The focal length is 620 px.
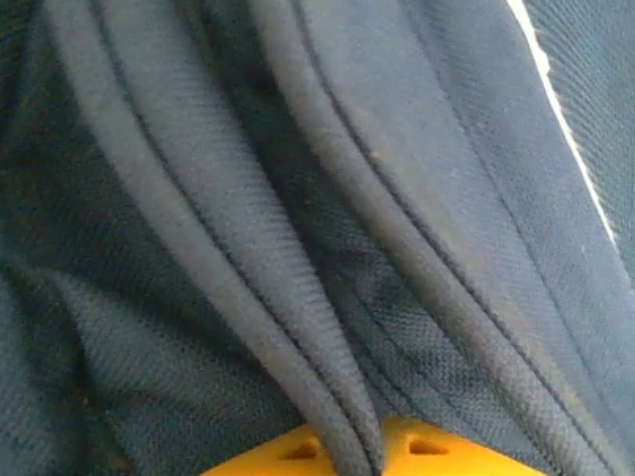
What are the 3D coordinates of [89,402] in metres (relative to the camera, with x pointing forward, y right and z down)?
(0.098, -0.035, 0.025)

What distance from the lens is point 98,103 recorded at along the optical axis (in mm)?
69

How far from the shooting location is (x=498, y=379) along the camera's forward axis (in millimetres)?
77

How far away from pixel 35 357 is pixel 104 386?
1.1 cm

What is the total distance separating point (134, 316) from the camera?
0.307ft

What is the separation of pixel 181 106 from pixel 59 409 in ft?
0.17

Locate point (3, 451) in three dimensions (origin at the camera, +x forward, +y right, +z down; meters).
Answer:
(0.089, -0.044, 0.030)

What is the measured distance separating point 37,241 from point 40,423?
0.03 meters

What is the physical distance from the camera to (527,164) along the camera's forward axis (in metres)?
0.10

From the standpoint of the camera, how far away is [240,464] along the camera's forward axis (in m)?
0.08

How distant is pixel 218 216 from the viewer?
69mm

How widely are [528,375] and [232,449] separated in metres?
0.05

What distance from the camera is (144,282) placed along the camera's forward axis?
3.62 inches

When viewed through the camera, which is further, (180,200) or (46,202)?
(46,202)

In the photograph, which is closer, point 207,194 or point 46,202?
point 207,194

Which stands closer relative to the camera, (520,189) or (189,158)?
(189,158)

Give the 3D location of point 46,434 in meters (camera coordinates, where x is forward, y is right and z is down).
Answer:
(0.093, -0.040, 0.029)

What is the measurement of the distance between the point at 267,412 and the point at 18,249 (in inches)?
1.73

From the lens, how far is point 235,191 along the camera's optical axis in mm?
70

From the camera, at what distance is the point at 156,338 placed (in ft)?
0.31
